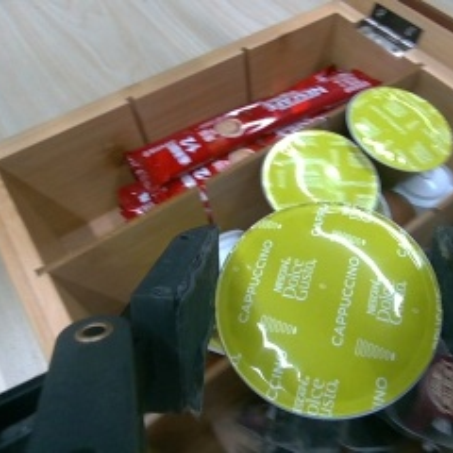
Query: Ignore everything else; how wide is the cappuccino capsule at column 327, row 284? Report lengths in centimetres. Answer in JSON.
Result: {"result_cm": 4.3}
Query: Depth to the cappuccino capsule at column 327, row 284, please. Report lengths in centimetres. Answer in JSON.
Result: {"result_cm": 8.1}
